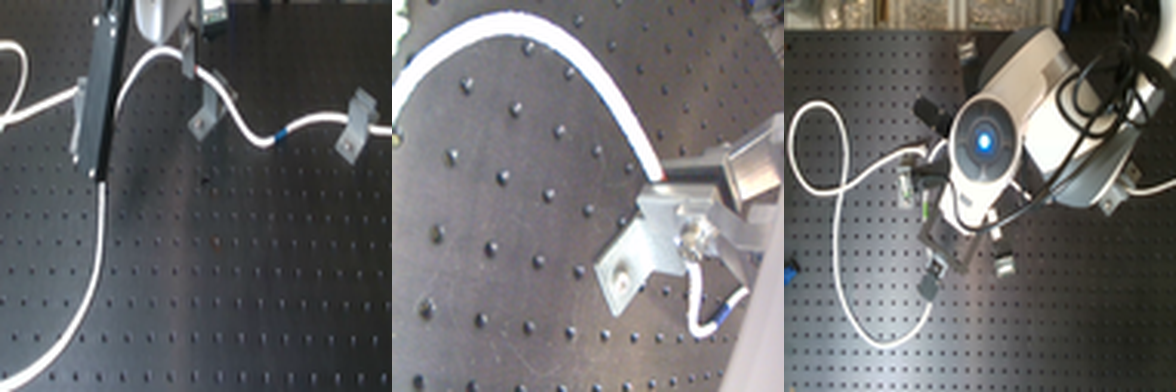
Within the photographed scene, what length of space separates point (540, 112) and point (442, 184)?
5.5 centimetres

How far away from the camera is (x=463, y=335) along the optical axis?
12.9cm

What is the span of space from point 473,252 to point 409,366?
0.046 metres

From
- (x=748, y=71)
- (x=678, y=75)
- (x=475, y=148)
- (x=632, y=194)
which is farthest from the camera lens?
(x=748, y=71)

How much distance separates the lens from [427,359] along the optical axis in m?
0.118

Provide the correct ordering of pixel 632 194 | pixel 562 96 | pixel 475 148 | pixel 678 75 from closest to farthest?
pixel 475 148
pixel 562 96
pixel 632 194
pixel 678 75

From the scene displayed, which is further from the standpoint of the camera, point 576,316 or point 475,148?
point 576,316

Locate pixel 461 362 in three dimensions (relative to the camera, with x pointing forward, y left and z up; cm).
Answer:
(12.7, 5.5, -5.5)

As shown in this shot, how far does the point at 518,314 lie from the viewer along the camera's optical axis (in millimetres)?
145

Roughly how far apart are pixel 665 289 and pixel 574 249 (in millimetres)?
83

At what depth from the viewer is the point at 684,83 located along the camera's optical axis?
0.225 metres

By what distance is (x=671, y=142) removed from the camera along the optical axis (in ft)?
0.703

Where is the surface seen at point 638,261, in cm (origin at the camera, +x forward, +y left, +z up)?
(18.9, -3.2, -3.0)

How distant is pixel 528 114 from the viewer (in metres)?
0.149

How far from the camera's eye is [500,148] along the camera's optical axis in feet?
0.462

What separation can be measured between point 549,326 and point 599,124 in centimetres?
8.5

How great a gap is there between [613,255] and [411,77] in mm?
123

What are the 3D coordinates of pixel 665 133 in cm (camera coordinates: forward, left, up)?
(21.0, -5.4, 3.1)

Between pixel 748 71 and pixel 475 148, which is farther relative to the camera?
pixel 748 71

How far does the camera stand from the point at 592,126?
0.173 meters

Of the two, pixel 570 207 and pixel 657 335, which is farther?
pixel 657 335

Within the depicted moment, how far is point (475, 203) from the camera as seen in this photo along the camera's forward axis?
0.134m

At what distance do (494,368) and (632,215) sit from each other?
0.102 metres
